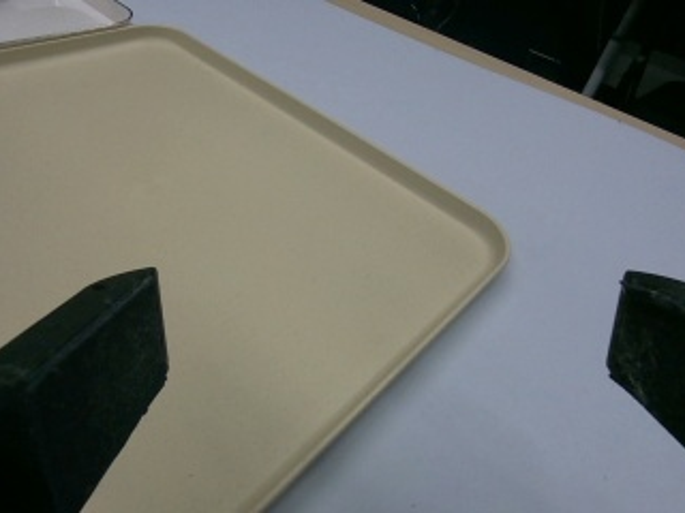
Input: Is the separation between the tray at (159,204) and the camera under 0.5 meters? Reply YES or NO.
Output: YES
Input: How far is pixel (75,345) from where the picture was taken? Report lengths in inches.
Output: 2.6 inches
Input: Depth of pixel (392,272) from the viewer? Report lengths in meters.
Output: 0.252 meters
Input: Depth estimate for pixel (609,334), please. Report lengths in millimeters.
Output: 244 millimeters
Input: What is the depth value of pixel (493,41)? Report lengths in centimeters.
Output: 188.2 centimeters
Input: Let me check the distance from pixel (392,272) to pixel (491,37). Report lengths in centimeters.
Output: 194.8 centimeters
